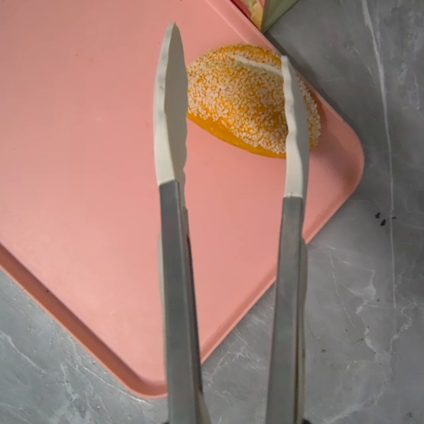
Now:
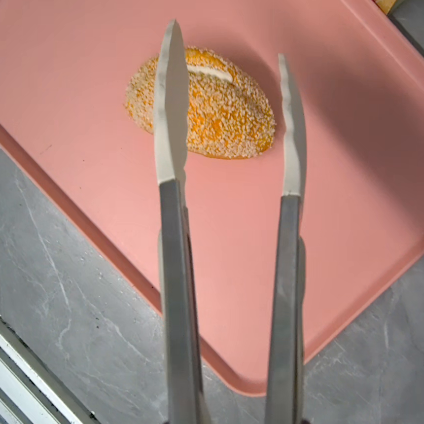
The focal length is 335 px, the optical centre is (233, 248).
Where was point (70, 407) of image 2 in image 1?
out of view
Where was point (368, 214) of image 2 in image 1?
[257, 208]
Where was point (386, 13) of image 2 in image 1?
[260, 29]
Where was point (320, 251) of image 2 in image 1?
[215, 246]
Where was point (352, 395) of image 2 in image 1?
[256, 388]
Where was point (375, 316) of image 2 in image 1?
[271, 307]
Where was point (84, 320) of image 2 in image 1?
out of view
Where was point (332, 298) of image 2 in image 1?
[229, 291]
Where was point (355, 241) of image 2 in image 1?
[248, 234]
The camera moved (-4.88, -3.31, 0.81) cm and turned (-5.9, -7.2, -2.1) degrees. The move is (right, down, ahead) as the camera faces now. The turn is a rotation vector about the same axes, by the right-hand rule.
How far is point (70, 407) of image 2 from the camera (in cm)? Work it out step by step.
Match in image 1: out of view, so can't triangulate
Depth ≈ 32.1 cm
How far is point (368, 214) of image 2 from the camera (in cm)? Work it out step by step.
Match in image 1: (257, 208)
Lens distortion: small
Corrected for the turn = (257, 208) rotated by (5.9, 7.2, 2.1) degrees = (303, 173)
Shift in x = 303 − 368 = -65 px
Pixels from centre = 303 − 233 = 70 px
Depth = (focal length × move right − pixels from centre × move ahead) ÷ shift = (335 × (-4.88) − 70 × 0.81) ÷ (-65) = (-1634.8 − 56.7) ÷ (-65) = -1691.5 ÷ (-65) = 26.0 cm
